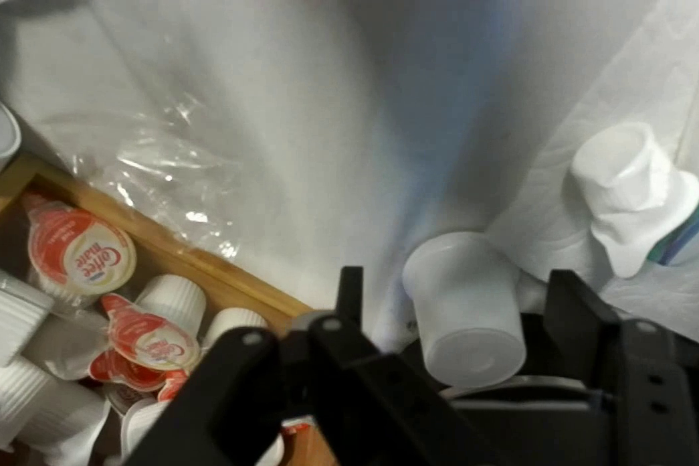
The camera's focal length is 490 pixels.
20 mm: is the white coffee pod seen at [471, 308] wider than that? Yep.
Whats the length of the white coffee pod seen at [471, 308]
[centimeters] 6.0 cm.
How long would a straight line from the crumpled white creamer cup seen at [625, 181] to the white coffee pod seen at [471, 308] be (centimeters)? 6.4 cm.
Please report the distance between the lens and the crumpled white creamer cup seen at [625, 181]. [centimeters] 15.0 cm.
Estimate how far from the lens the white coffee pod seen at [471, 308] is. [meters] 0.173 m.
